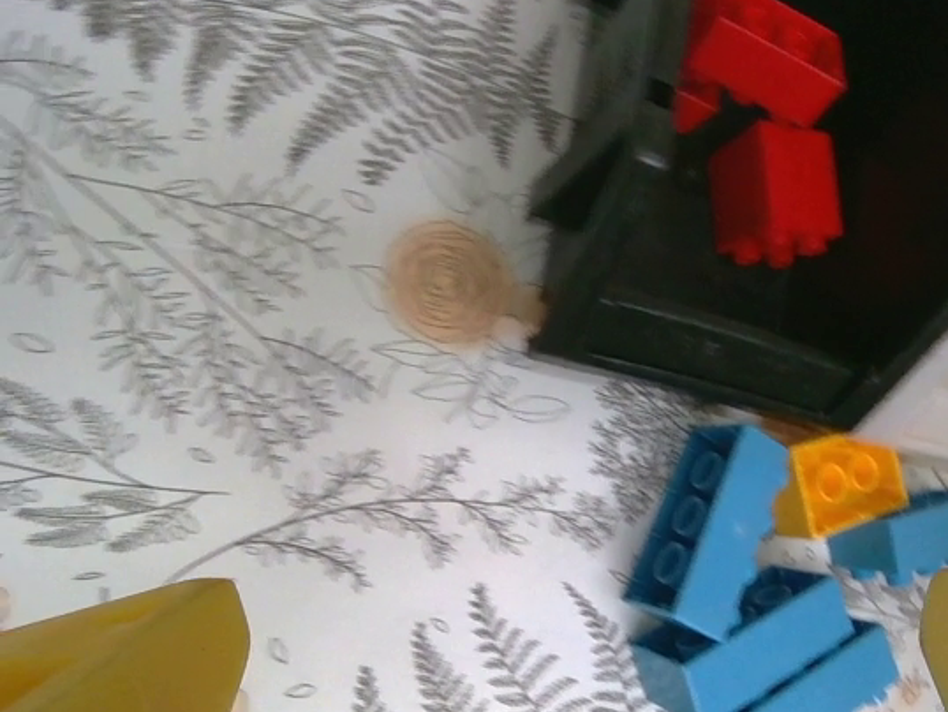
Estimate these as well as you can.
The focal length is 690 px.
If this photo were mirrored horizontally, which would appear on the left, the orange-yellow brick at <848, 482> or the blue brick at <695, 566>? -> The orange-yellow brick
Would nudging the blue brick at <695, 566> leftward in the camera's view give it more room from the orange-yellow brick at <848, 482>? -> Yes
